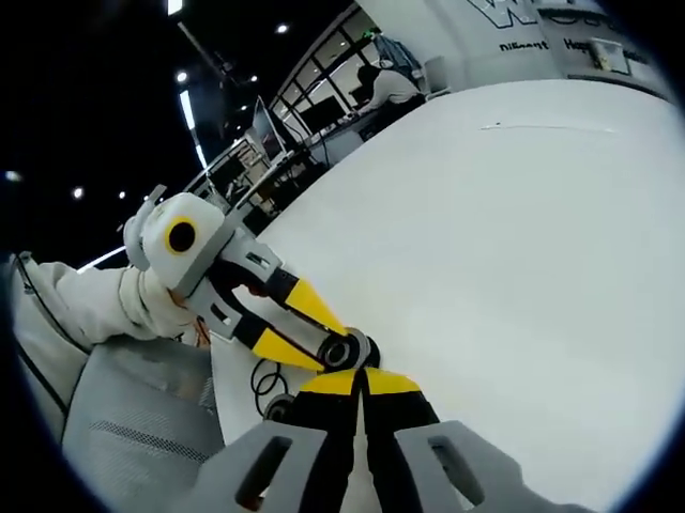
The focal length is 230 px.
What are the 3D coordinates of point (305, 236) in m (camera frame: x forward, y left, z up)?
(0.366, 0.078, 0.042)

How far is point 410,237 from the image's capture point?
209mm

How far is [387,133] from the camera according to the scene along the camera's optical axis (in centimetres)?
63.1

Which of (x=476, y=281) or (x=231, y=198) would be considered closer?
(x=476, y=281)

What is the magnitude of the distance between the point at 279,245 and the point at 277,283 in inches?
10.93

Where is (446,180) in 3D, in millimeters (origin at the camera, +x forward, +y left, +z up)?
(245, -114, 100)

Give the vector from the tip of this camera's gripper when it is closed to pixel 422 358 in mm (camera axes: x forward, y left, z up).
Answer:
(-3, -37, 4)

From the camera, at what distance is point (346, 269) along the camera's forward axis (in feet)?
0.765

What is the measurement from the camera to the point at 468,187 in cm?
21.1

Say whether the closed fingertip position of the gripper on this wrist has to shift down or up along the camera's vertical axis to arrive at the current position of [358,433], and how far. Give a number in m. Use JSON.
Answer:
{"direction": "down", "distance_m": 0.039}

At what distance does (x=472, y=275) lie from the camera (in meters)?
0.141

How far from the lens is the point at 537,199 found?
14.3cm

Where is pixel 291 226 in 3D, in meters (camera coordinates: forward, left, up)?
(0.456, 0.128, 0.076)

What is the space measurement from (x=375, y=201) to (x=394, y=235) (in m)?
0.103

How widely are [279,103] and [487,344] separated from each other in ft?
19.261

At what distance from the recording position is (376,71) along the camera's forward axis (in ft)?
4.997

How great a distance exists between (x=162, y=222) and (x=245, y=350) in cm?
18.3

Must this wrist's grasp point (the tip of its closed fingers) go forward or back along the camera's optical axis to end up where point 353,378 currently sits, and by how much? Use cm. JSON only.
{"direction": "back", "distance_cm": 3.1}

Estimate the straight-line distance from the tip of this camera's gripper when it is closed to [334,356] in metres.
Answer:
0.019

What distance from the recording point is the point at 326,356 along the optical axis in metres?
0.138

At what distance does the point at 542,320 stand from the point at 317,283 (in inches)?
8.33

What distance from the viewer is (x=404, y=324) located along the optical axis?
0.148 m

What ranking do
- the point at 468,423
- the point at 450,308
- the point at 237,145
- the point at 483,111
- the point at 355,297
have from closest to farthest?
the point at 468,423
the point at 450,308
the point at 355,297
the point at 483,111
the point at 237,145

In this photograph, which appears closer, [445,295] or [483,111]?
[445,295]

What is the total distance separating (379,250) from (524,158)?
20.8cm

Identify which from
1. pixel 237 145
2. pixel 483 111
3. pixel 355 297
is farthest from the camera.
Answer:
pixel 237 145

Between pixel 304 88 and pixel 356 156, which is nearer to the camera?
pixel 356 156
